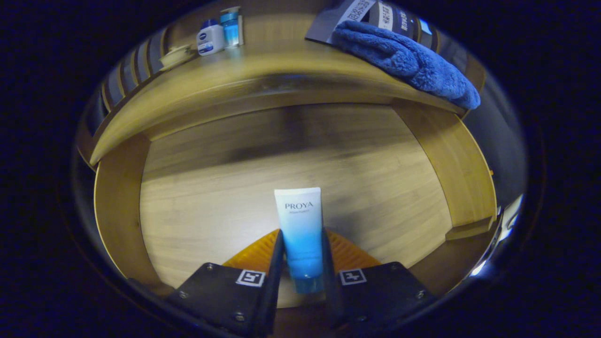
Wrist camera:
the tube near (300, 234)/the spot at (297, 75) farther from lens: The tube near (300, 234).
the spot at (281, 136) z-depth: 203 mm.
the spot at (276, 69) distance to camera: 75 mm.
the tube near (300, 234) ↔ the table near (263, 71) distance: 146 mm.
